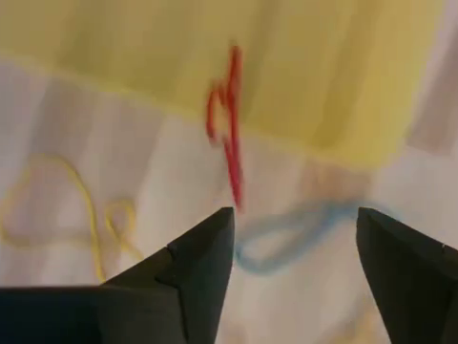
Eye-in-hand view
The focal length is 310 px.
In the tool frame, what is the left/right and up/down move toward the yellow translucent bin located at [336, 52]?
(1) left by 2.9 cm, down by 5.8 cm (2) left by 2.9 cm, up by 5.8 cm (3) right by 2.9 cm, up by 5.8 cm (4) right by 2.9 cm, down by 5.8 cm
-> (3)
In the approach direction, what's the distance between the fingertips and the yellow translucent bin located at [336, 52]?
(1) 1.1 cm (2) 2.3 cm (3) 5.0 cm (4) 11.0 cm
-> (4)
